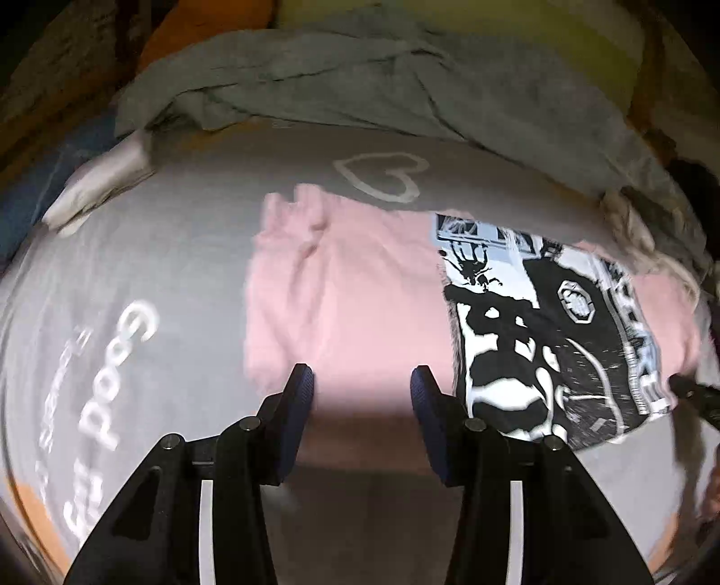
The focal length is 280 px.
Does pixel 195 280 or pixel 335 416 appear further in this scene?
pixel 195 280

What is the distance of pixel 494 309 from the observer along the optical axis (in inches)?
6.20

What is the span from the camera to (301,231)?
6.98 inches

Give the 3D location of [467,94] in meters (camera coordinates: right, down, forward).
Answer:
(0.179, -0.339, 0.334)

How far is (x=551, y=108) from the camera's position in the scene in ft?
1.322

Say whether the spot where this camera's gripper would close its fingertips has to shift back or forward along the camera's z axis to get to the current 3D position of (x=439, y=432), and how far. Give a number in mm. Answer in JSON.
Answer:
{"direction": "back", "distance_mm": 51}

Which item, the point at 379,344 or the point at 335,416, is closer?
the point at 335,416

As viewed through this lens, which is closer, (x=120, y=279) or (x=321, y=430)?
(x=321, y=430)

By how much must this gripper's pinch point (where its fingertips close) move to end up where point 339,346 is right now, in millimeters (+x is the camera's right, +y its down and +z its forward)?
(-9, -12, 7)

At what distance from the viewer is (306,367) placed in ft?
0.381

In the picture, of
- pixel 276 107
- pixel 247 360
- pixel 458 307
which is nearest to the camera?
pixel 247 360

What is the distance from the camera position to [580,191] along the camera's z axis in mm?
337

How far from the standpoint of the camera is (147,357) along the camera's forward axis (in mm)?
127

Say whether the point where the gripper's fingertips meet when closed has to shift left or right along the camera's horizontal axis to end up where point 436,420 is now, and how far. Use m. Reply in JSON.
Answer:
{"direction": "right", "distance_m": 0.027}

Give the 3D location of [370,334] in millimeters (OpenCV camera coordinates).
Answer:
(6, 17, 142)

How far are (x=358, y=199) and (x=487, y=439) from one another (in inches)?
8.92

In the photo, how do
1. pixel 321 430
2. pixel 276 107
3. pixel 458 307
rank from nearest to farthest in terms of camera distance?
pixel 321 430 < pixel 458 307 < pixel 276 107

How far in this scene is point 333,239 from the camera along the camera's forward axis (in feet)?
0.582

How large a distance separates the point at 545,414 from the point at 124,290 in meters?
0.290

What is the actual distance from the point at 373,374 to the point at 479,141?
1.390 ft

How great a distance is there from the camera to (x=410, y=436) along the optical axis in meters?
0.117

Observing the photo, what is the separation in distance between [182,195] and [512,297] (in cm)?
30.8

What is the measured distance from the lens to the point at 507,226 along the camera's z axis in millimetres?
243

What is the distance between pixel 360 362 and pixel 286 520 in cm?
8.6

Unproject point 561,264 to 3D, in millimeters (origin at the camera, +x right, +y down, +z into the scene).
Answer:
(170, -30, 185)

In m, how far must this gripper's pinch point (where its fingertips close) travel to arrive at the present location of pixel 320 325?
0.032

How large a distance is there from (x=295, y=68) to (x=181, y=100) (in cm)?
22.4
